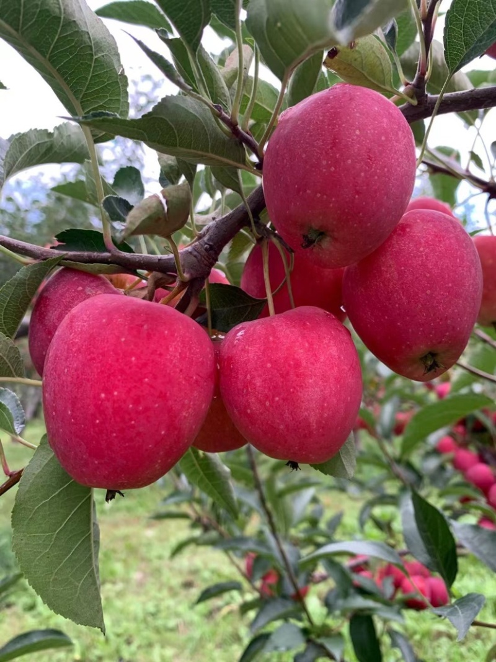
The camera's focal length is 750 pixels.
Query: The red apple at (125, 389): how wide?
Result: 55 mm
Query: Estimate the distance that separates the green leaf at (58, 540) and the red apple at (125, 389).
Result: 65 mm
